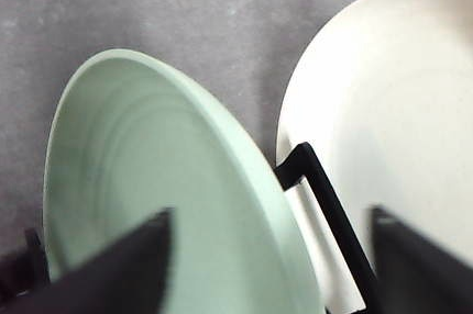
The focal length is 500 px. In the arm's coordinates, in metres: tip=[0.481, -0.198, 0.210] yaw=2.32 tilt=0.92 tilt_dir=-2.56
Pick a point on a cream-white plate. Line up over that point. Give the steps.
Cream-white plate: pixel (450, 177)
Going straight down, the gripper lands at: (260, 239)
Gap right in the image ≈ 0.109 m
Gap up in the image ≈ 0.060 m
Image right, in the arm's axes = (cos(yaw), sin(yaw)) = (cos(2.32), sin(2.32)) = (-0.681, 0.732)
Image up, in the arm's axes = (-sin(yaw), cos(yaw)) = (-0.732, -0.681)
Move = gap right * image right + gap up * image up = 0.109 * (-0.681, 0.732) + 0.060 * (-0.732, -0.681) = (-0.118, 0.039) m
Goal = tip + move = (0.481, -0.198) + (-0.118, 0.039) = (0.363, -0.159) m
Length of the move = sqrt((-0.118)^2 + 0.039^2) = 0.124 m
Lined up already (within 0.02 m)? 0.124 >= 0.02, so no
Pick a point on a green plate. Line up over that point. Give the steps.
Green plate: pixel (187, 233)
Going straight down, the gripper lands at: (260, 239)
Gap right in the image ≈ -0.018 m
Gap up in the image ≈ 0.018 m
Image right, in the arm's axes = (cos(yaw), sin(yaw)) = (cos(2.32), sin(2.32)) = (-0.681, 0.732)
Image up, in the arm's axes = (-sin(yaw), cos(yaw)) = (-0.732, -0.681)
Move = gap right * image right + gap up * image up = -0.018 * (-0.681, 0.732) + 0.018 * (-0.732, -0.681) = (-0.001, -0.025) m
Goal = tip + move = (0.481, -0.198) + (-0.001, -0.025) = (0.480, -0.223) m
Length of the move = sqrt((-0.001)^2 + (-0.025)^2) = 0.025 m
Lined up already (within 0.02 m)? 0.025 >= 0.02, so no
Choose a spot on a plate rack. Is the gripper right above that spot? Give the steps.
Plate rack: pixel (343, 230)
Going straight down, the gripper lands at: (260, 239)
Gap right in the image ≈ 0.067 m
Gap up in the image ≈ 0.044 m
Image right, in the arm's axes = (cos(yaw), sin(yaw)) = (cos(2.32), sin(2.32)) = (-0.681, 0.732)
Image up, in the arm's axes = (-sin(yaw), cos(yaw)) = (-0.732, -0.681)
Move = gap right * image right + gap up * image up = 0.067 * (-0.681, 0.732) + 0.044 * (-0.732, -0.681) = (-0.078, 0.019) m
Goal = tip + move = (0.481, -0.198) + (-0.078, 0.019) = (0.403, -0.179) m
Length of the move = sqrt((-0.078)^2 + 0.019^2) = 0.080 m
Lined up (within 0.02 m)? 0.080 >= 0.02, so no
